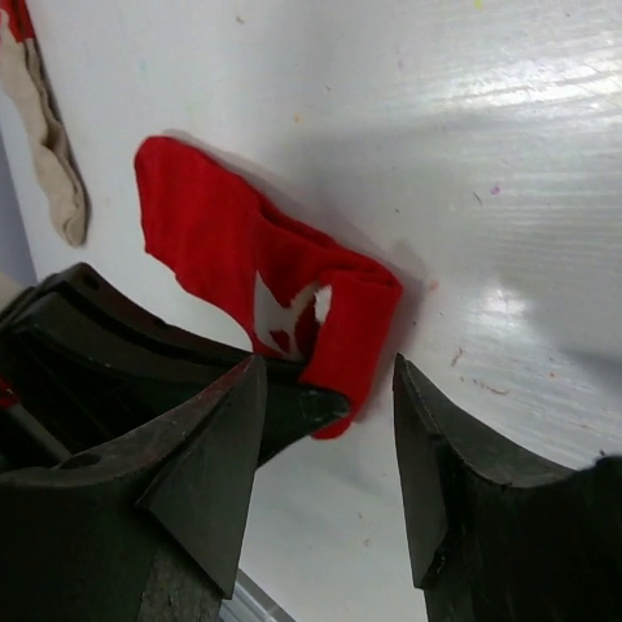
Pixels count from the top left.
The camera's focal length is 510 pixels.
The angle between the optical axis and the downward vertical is 53 deg.
